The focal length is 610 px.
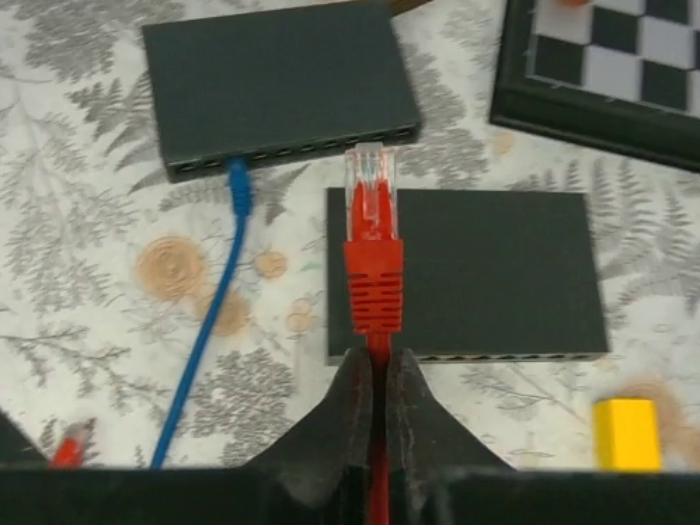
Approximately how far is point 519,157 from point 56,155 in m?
0.29

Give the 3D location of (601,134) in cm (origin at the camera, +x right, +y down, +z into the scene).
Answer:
(16.5, -8.4, 39.2)

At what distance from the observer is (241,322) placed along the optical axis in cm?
34.7

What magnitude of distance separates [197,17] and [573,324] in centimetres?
31.6

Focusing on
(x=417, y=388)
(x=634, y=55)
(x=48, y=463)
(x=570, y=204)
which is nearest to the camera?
(x=417, y=388)

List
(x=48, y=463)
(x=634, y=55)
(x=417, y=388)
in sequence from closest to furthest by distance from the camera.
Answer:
(x=417, y=388), (x=48, y=463), (x=634, y=55)

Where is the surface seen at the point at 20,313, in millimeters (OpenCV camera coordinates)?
(-181, 28, 341)

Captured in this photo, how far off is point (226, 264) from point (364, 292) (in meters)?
0.22

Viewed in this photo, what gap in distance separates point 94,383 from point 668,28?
42.0cm

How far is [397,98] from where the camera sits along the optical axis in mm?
379

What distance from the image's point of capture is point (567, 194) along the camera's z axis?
362 mm

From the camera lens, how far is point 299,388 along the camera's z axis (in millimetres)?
335

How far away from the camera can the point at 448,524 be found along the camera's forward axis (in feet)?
0.11

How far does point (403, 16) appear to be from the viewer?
434mm

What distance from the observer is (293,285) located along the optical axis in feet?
1.17

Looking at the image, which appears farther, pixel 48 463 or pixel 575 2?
pixel 575 2

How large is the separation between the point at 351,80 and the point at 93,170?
16.6cm

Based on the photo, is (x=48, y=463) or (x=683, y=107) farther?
(x=683, y=107)

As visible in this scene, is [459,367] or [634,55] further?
[634,55]

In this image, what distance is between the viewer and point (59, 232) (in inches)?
14.18

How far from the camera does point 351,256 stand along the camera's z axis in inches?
5.46

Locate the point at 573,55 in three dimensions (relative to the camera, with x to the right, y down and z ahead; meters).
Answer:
(0.143, -0.132, 0.385)

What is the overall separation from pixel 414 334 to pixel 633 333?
0.14m
